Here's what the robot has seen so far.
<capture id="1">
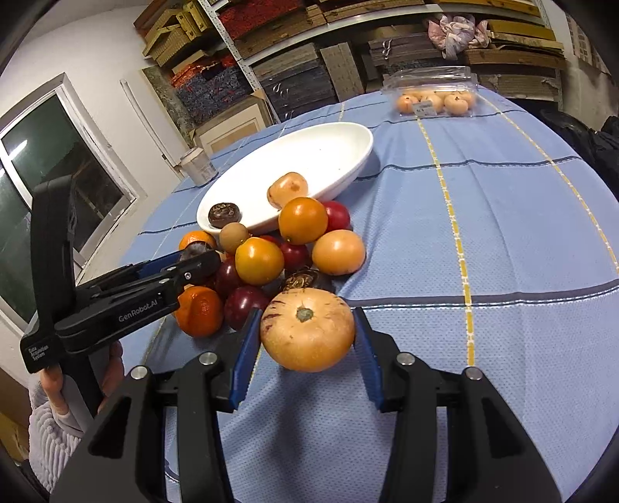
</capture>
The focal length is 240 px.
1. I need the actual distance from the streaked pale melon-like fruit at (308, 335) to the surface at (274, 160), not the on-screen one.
13.9 inches
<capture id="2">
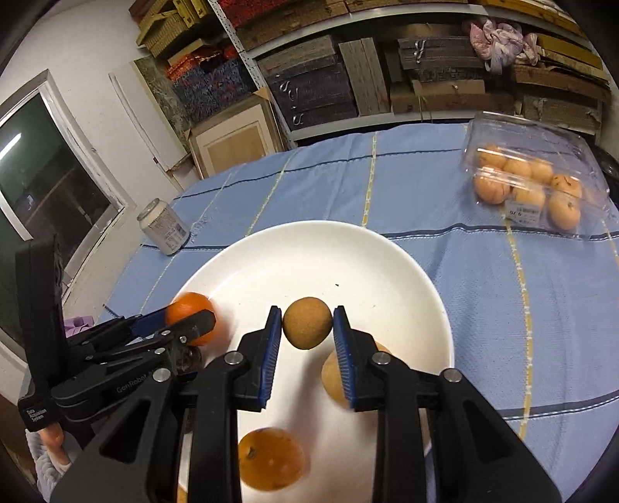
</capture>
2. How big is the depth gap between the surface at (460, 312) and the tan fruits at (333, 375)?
0.8 inches
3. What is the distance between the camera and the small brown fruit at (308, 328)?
4.5 inches
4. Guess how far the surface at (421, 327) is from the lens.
5.2 inches
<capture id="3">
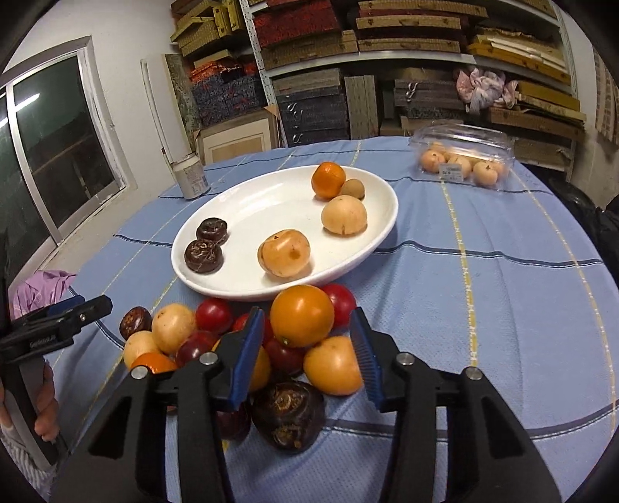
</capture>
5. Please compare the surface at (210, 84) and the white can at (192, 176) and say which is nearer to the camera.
The white can at (192, 176)
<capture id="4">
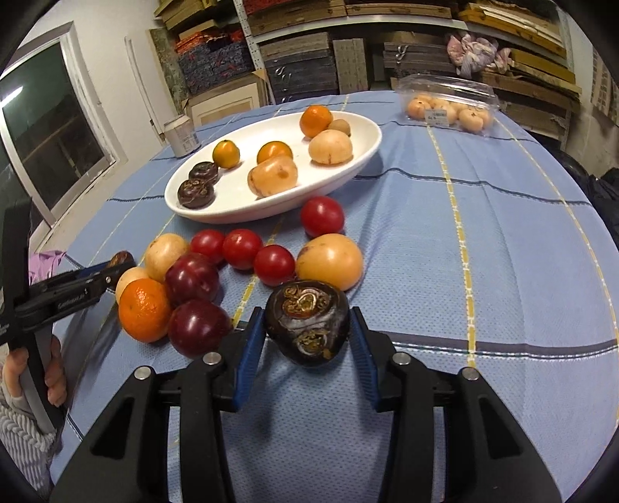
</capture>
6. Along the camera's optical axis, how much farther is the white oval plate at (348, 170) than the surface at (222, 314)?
1.8 inches
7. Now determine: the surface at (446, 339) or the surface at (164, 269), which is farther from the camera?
The surface at (164, 269)
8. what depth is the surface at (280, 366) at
4.8 inches
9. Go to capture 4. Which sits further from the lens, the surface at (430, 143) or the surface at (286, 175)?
The surface at (430, 143)
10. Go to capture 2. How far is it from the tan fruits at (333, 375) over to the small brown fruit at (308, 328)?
1.6 inches
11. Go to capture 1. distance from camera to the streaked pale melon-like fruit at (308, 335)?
3.9 inches
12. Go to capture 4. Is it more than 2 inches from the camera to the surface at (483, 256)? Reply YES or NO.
YES
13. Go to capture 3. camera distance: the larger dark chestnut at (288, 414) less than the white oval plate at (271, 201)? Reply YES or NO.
YES
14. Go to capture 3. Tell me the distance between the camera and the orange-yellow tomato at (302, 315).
5.0 inches
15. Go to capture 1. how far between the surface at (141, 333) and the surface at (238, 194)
9.9 inches
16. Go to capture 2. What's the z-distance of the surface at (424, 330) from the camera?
5.1 inches
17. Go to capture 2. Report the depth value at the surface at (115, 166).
37.1 inches
